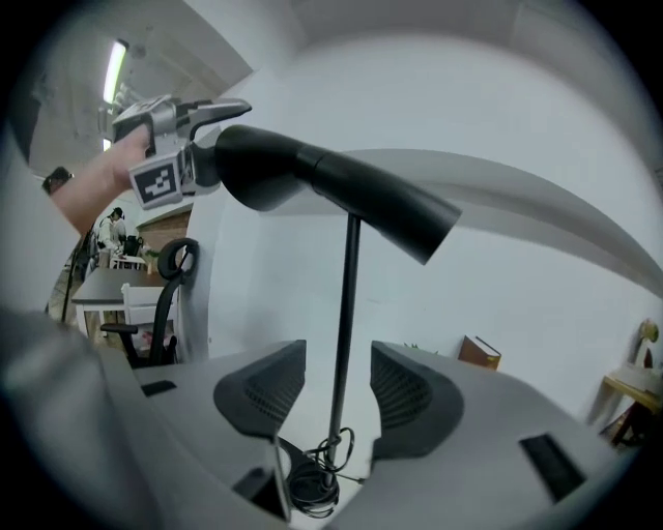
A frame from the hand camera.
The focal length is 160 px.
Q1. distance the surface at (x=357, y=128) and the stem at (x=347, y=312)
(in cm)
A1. 52.3 cm

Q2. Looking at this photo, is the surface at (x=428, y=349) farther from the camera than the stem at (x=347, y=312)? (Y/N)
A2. Y

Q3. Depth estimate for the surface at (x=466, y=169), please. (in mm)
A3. 332 mm

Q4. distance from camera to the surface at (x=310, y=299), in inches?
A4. 22.7 in

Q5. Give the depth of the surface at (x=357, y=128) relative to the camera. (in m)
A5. 0.384 m

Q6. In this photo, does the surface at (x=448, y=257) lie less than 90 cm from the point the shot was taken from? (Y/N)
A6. Y

